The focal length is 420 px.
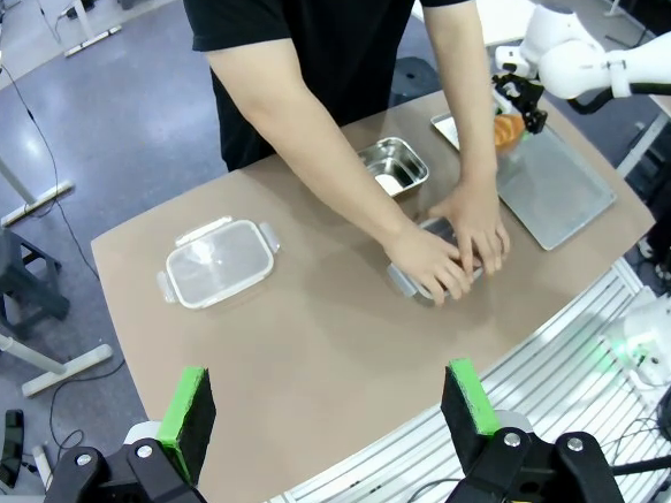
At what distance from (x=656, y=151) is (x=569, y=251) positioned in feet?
5.714

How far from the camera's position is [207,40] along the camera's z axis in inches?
19.73

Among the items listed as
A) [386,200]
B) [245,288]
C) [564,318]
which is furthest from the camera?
[564,318]

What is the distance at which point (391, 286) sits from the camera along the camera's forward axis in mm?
743

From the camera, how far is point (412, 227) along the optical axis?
0.614 meters

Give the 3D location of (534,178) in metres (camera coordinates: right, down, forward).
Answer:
(0.458, -0.168, 0.879)

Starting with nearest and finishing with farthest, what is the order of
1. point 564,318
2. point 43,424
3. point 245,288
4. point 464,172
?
point 464,172 → point 245,288 → point 564,318 → point 43,424

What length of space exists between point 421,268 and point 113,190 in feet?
6.061

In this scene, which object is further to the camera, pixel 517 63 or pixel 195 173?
pixel 195 173

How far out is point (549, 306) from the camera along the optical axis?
72.9 centimetres

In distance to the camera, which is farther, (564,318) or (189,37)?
(189,37)

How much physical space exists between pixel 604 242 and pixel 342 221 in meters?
0.594

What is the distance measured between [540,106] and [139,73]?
2.416m

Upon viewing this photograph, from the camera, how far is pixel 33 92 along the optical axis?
7.544 ft

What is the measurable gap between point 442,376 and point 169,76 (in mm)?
2465

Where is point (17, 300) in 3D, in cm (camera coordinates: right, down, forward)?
(-155.5, 23.6, 161.9)

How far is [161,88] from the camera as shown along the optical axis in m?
2.288

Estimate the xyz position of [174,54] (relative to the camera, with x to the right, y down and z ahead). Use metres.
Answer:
(-1.084, -1.337, 2.468)

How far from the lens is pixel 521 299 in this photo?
0.735 meters

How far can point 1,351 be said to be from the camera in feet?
4.955

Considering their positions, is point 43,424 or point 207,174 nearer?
point 43,424

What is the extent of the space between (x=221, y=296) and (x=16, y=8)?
497.2cm

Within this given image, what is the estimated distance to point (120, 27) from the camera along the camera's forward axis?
8.751 feet
